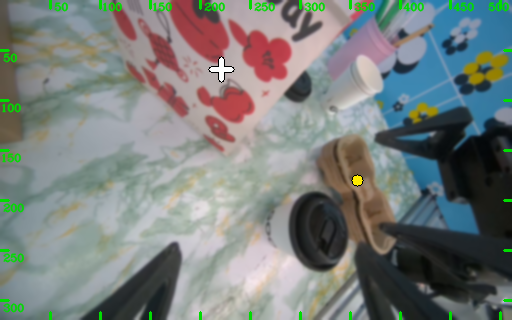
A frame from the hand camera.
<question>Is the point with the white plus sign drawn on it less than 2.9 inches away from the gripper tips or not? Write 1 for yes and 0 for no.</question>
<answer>0</answer>
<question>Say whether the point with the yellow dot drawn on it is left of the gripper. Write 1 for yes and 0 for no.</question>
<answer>0</answer>
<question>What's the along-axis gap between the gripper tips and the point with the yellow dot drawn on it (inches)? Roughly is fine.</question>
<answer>9 inches</answer>
